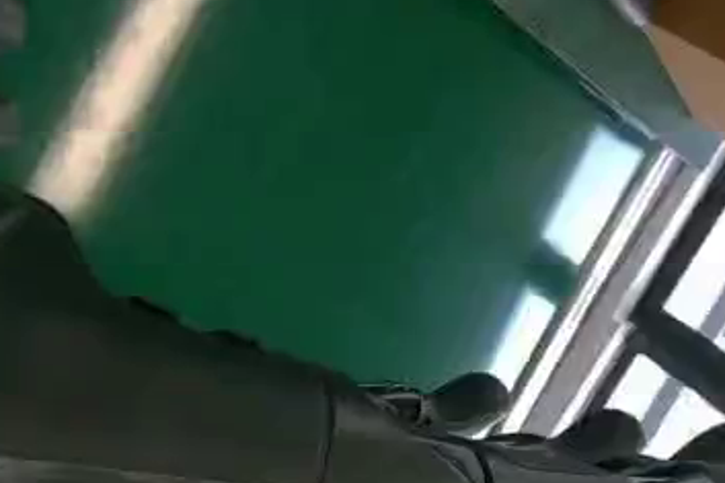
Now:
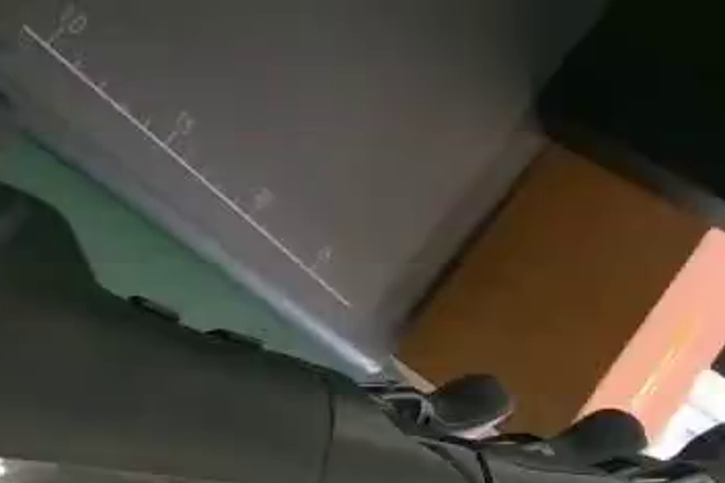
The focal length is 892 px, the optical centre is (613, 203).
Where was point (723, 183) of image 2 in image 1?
out of view
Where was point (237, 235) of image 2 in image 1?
out of view
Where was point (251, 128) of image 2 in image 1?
out of view
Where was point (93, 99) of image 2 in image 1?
out of view
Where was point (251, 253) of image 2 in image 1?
out of view
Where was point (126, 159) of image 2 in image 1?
out of view
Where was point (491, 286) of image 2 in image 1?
out of view
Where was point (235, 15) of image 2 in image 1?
out of view
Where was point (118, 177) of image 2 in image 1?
out of view
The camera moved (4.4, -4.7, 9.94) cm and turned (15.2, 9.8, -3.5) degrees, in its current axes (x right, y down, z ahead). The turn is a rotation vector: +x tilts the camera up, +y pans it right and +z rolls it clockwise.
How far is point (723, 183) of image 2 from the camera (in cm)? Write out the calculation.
In image 1: out of view, so can't triangulate
Estimated depth ≈ 40.5 cm
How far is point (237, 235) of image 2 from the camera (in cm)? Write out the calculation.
In image 1: out of view, so can't triangulate
Estimated depth ≈ 31.0 cm
